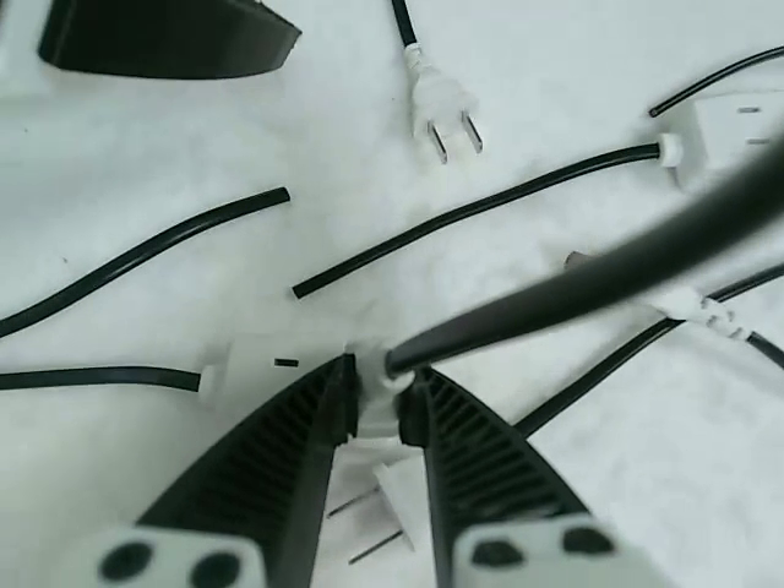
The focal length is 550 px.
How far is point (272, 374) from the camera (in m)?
0.16
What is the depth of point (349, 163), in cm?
19.6
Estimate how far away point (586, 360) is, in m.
0.17
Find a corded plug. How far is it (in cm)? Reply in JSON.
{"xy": [442, 104], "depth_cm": 19.1}
